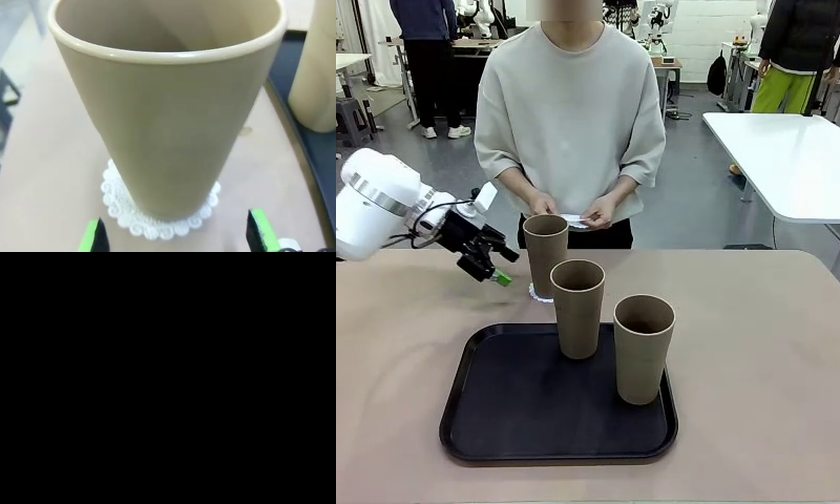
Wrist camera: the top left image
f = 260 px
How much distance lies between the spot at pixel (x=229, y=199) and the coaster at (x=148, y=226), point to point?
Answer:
6.8 cm.
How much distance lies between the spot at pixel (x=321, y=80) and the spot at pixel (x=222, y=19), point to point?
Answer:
12.9 cm.
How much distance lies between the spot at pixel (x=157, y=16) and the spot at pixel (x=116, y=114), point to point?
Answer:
7.1 cm.
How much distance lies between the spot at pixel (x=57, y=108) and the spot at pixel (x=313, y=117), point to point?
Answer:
26.4 cm.
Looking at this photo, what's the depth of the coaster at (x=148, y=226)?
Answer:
18.8 cm.
